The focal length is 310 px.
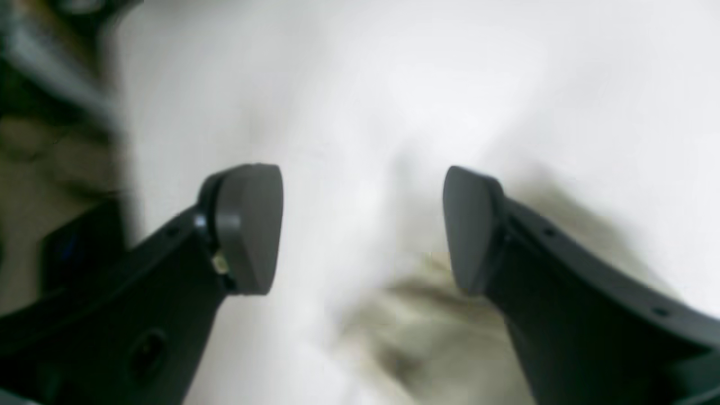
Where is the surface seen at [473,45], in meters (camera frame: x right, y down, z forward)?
(0.105, -0.147, 0.285)

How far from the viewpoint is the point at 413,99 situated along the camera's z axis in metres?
0.29

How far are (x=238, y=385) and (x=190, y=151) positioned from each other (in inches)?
9.35

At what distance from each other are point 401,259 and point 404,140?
10.7cm

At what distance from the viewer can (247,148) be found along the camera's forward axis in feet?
1.04

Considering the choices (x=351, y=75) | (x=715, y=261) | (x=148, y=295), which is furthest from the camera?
(x=351, y=75)

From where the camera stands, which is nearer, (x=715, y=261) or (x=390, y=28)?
(x=715, y=261)

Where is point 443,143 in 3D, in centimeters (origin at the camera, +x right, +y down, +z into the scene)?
(7.3, -5.2, 27.1)

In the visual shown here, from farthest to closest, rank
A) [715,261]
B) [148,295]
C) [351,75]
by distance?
[351,75]
[715,261]
[148,295]

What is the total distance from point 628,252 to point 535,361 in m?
0.21

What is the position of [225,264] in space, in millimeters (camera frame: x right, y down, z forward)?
(-36, 16, 82)

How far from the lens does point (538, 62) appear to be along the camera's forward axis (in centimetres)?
26.7

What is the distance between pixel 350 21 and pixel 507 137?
0.666 feet

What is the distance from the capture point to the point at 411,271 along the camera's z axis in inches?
9.80

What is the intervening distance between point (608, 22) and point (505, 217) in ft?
0.96

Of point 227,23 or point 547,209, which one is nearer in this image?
point 547,209

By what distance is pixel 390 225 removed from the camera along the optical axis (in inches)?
10.35

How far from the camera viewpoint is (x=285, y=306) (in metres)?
0.26

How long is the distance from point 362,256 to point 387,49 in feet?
0.67

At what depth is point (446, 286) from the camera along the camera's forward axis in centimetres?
24.0

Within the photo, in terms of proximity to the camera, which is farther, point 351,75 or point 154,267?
point 351,75

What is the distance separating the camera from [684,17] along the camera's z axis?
242mm

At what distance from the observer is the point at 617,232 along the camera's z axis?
8.90 inches
